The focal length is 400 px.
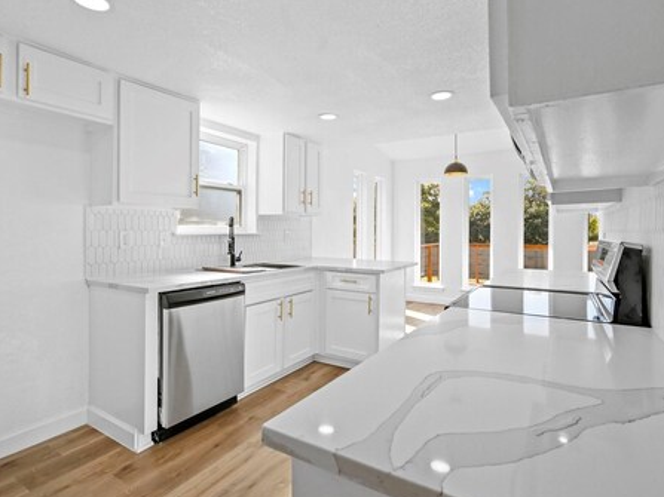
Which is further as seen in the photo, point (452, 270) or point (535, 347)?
point (452, 270)

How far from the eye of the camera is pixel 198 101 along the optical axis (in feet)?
8.99

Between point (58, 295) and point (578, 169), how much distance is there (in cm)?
266

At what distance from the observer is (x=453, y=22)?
5.78 feet

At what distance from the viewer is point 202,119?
3106 millimetres

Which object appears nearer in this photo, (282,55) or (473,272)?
(282,55)

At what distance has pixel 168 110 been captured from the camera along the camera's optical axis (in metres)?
2.55

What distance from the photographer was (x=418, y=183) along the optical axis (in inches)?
260

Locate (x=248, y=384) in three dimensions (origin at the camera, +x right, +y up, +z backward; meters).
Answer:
(-0.60, -0.97, -2.92)

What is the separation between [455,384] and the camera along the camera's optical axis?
0.78 meters

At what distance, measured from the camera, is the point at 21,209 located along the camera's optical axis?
85.2 inches

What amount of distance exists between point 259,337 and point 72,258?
1.34 m

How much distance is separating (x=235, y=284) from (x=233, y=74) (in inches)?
52.1

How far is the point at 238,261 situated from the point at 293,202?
74 centimetres

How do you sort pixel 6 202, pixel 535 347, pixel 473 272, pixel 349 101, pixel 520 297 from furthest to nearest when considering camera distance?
pixel 473 272 > pixel 349 101 > pixel 6 202 > pixel 520 297 > pixel 535 347

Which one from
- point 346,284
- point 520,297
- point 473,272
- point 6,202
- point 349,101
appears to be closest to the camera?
point 520,297

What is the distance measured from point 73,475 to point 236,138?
2.58 meters

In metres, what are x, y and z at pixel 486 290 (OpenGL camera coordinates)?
(0.75, -0.20, -1.99)

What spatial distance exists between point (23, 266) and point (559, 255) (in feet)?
19.6

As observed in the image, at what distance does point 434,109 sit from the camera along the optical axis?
9.85 ft

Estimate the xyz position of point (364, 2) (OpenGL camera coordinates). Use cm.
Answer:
(13, 99, -157)

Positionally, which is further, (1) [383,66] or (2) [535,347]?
(1) [383,66]

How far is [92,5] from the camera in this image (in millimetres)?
1563
